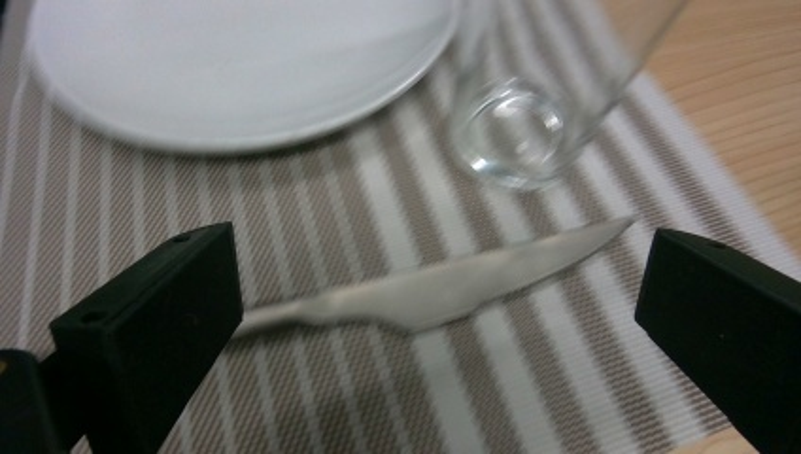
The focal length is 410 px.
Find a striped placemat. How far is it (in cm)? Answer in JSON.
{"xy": [543, 377], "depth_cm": 13.6}
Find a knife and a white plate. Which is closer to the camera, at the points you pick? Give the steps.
Knife: at (416, 299), depth ~ 14.4 cm
White plate: at (193, 76), depth ~ 19.0 cm
Compare the depths: 14.4 < 19.0
Closer to the camera: knife
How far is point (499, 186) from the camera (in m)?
0.169
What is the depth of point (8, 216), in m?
0.160
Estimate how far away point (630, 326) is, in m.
0.144
